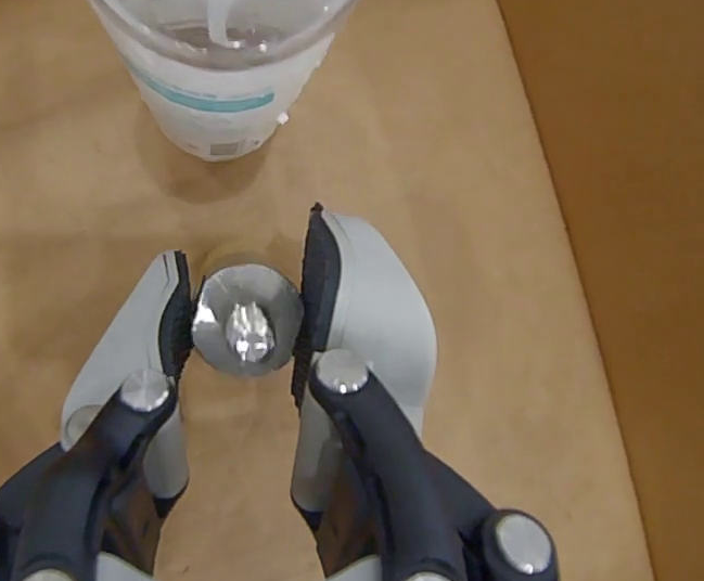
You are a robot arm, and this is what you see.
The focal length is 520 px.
Estimate the distance between the camera and the spot at pixel (280,259). In inches, please. Leave out the unit.
6.1
The spot at pixel (242,539) — depth? In inches, please. Leave out the unit.
6.3
Would the spot at pixel (414,170) be farther from the viewpoint than the spot at pixel (294,70)?
Yes
How much farther from the camera is the spot at pixel (170,540) than the spot at pixel (381,578)? In inches, please. Leave out the unit.
3.5
Looking at this photo, what's the depth of the spot at pixel (340,431)? In inches, please. Leave out the unit.
3.4
In three-dimensional space, how far apart are the spot at pixel (170,540) and the spot at pixel (242,539)? In inches, please. Leave out the unit.
0.9
